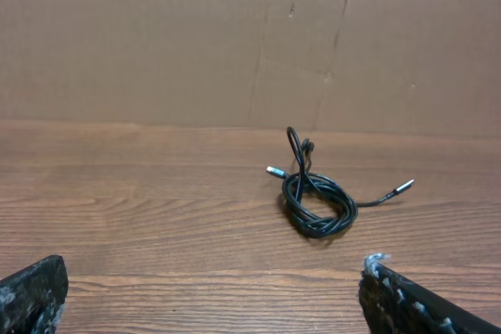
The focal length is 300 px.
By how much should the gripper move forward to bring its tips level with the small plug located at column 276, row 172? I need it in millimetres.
About 354 mm.
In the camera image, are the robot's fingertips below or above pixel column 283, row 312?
Above.
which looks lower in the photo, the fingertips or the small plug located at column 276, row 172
The fingertips.
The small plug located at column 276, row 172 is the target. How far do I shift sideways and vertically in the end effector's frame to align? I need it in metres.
Right 0.091 m, down 0.144 m.
